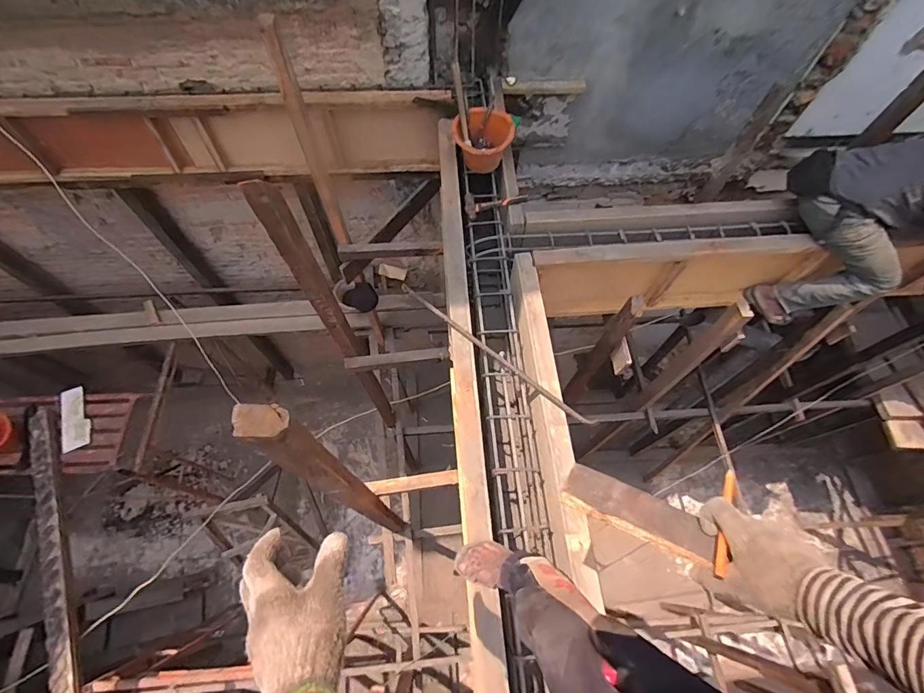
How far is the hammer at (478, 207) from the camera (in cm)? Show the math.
Opposite edges: (467, 216), (527, 196)
True span across the view ~ 25.9 cm
Apparent span = sqrt((527 - 467)**2 + (216 - 196)**2) = 63 px
Focal length ~ 430 px
Distance = focal length * true span / apparent span = 430 * 25.9 / 63 = 176.8 cm
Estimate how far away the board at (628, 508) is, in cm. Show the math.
Opposite edges: (566, 479), (712, 550)
True span across the view ~ 21.7 cm
Apparent span = sqrt((712 - 566)**2 + (550 - 479)**2) = 162 px
Distance = focal length * true span / apparent span = 430 * 21.7 / 162 = 57.6 cm
